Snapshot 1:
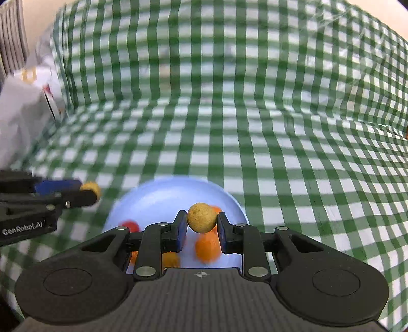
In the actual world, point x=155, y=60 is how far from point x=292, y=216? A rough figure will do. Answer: ~52 cm
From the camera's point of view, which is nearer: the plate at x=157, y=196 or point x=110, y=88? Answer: the plate at x=157, y=196
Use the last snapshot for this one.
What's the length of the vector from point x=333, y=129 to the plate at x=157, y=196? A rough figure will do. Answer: ~49 cm
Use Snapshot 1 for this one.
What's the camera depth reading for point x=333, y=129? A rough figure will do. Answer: ~44 cm
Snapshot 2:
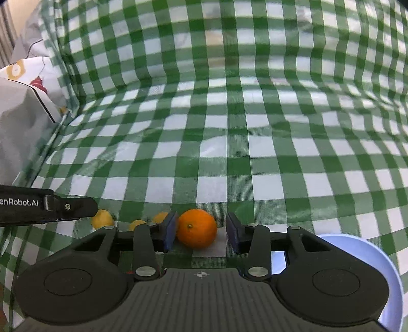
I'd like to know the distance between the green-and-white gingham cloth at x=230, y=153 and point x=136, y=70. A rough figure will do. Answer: ~28 cm
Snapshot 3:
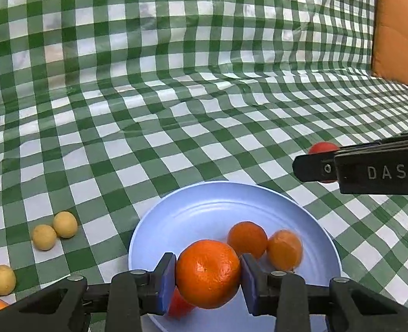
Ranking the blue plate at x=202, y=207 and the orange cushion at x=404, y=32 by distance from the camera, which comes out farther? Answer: the orange cushion
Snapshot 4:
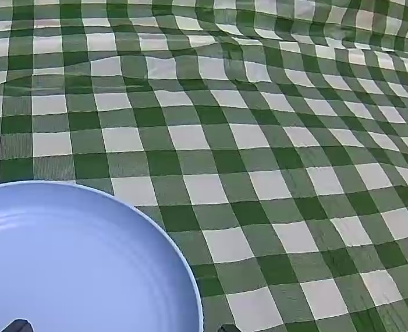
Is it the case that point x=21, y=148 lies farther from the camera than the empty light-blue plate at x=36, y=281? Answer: yep
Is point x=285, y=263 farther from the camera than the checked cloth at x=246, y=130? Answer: nope
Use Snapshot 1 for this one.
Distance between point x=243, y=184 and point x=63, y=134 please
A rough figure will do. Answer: ~49 cm
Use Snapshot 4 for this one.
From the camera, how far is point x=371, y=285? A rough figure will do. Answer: ~32 cm
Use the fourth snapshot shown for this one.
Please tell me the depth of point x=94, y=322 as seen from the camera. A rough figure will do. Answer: ~25 cm
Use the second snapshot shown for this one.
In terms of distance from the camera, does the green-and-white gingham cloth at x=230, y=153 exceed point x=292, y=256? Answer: yep
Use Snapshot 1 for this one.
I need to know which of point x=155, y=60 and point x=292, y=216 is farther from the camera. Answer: point x=155, y=60
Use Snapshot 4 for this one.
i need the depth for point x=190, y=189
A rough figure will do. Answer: ~36 cm
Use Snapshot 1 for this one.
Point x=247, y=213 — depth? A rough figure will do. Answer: ~29 cm
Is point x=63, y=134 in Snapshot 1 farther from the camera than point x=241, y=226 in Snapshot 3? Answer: yep
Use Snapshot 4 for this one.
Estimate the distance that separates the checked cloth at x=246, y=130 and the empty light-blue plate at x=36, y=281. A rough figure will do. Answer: ~25 cm
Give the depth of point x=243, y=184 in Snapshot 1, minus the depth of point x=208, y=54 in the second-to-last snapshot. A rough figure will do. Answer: -29 cm
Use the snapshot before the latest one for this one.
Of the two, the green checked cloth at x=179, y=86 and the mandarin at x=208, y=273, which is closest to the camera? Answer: the mandarin
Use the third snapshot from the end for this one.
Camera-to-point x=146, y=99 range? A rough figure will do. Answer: ~34 cm
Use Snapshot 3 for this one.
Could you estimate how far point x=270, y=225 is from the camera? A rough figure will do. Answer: ~30 cm
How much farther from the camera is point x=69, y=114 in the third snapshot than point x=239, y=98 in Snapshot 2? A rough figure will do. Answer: 14 cm
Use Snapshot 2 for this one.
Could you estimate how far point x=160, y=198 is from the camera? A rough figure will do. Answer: ~21 cm
